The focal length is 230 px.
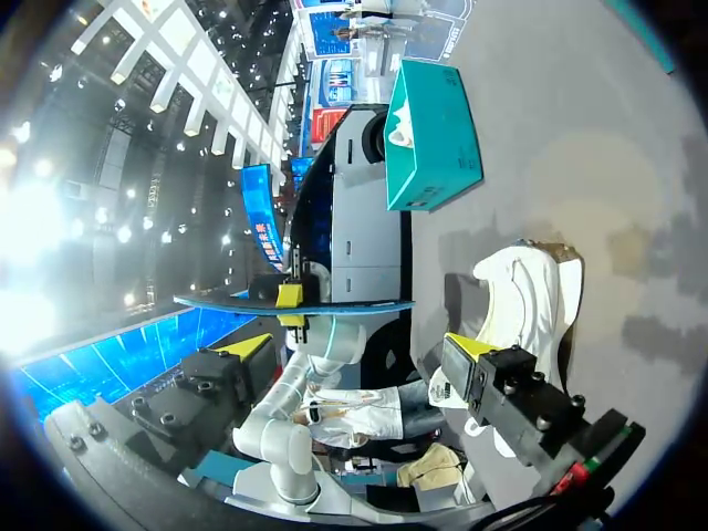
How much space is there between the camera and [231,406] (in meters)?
0.06

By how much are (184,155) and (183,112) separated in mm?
1124

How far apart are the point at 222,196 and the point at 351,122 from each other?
4.65 m

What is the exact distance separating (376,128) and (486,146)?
2.69m

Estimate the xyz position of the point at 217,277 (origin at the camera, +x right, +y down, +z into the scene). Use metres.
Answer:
(-3.896, 0.605, 5.593)

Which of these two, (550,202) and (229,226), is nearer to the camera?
(550,202)

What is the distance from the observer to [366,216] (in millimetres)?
2721

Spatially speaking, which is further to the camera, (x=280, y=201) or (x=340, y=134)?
(x=280, y=201)

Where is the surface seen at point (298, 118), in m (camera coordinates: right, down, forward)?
(-1.961, -4.378, 6.456)

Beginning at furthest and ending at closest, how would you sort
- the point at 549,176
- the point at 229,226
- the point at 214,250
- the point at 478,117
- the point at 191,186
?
the point at 229,226
the point at 214,250
the point at 191,186
the point at 478,117
the point at 549,176

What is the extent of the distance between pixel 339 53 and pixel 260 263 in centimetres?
696.0

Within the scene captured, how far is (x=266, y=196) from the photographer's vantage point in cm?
611.1

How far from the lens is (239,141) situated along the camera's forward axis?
5.73 metres

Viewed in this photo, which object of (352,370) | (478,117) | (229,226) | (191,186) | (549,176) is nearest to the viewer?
(549,176)

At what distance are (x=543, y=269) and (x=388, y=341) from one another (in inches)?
106.54

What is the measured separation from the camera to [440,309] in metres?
0.65

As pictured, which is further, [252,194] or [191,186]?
[252,194]

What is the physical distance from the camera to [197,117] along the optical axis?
4006 millimetres

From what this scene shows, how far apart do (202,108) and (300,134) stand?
3.19 meters

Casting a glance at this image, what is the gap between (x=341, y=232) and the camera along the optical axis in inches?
106.25

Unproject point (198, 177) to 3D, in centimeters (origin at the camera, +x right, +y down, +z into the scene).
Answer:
(-401.7, -194.1, 463.6)

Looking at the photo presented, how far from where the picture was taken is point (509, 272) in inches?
7.67

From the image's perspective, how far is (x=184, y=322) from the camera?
4285 mm
